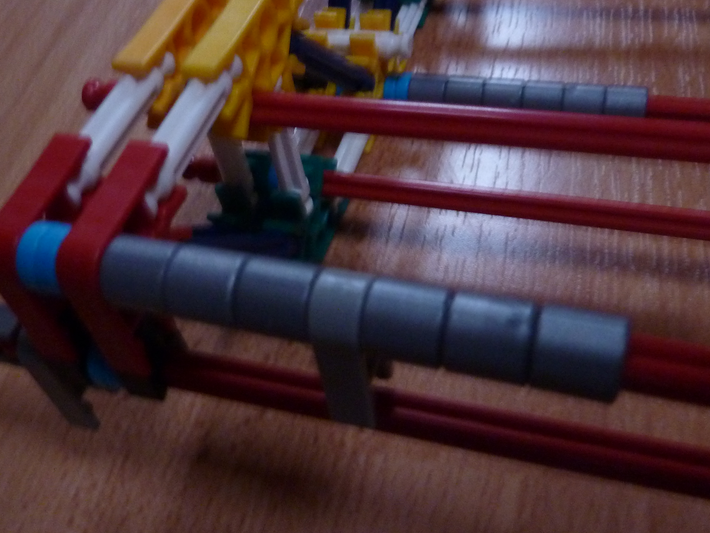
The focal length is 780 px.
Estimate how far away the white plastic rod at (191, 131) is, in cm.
11.2
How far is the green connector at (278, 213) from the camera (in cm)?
16.5
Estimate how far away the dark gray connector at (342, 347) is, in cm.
9.1
